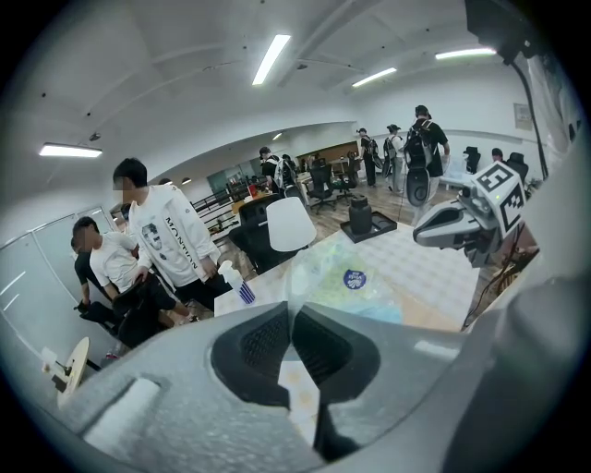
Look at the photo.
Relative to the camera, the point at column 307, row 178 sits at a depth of 3.36 meters.
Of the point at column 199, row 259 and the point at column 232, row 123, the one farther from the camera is the point at column 232, row 123.
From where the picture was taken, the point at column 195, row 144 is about 2.40 meters away.
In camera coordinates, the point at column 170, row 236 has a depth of 0.75 meters.
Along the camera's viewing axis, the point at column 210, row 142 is 2.54 meters out.
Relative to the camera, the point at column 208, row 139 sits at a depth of 2.49 meters.
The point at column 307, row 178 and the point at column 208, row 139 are 2.53 meters apart.
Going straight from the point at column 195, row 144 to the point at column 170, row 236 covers 2.94 meters.
